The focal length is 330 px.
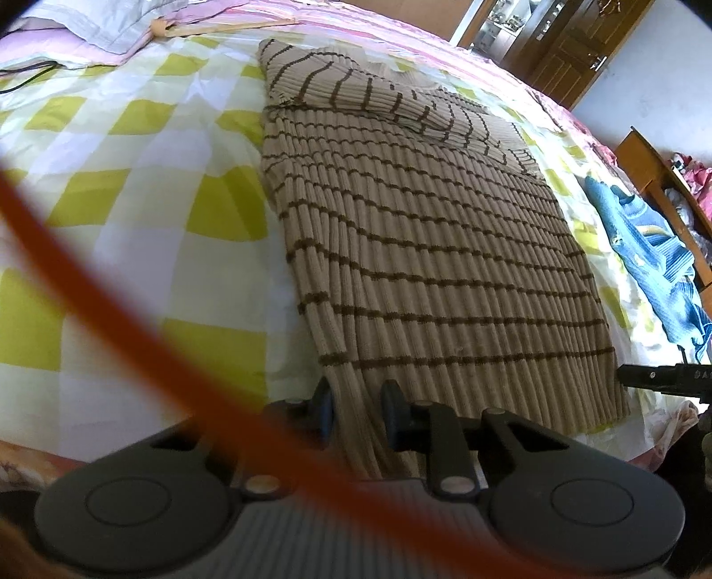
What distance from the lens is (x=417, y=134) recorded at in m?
0.301

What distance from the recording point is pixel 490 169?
32.4 centimetres

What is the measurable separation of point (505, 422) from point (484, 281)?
0.516ft

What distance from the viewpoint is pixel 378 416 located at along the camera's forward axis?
0.482 feet

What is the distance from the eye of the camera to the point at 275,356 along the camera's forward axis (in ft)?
0.516

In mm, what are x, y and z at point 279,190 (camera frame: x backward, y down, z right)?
(-200, -76, -51)

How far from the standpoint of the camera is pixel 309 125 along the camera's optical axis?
25.3 cm

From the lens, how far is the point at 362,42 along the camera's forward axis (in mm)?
531

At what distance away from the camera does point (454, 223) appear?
24.8cm

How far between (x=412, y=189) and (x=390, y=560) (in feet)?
0.813

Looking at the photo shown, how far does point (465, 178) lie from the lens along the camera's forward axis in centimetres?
28.8

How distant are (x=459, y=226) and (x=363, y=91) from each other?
6.50 inches

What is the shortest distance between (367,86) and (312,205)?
17.9cm

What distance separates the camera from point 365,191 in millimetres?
224

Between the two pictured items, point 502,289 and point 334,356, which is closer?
point 334,356

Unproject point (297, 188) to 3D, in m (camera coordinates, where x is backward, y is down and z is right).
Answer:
(-0.196, -0.075, -0.038)

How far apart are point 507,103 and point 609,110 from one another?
202.1 centimetres

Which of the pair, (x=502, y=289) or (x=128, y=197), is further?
(x=502, y=289)

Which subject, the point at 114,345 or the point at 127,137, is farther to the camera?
the point at 127,137

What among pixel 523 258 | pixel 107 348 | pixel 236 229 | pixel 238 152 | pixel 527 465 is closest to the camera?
pixel 527 465

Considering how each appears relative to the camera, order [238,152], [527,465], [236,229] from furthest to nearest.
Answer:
[238,152] > [236,229] > [527,465]

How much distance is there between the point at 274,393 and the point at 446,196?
20.6 centimetres

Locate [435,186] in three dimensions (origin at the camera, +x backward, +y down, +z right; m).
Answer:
(-0.261, -0.102, 0.065)
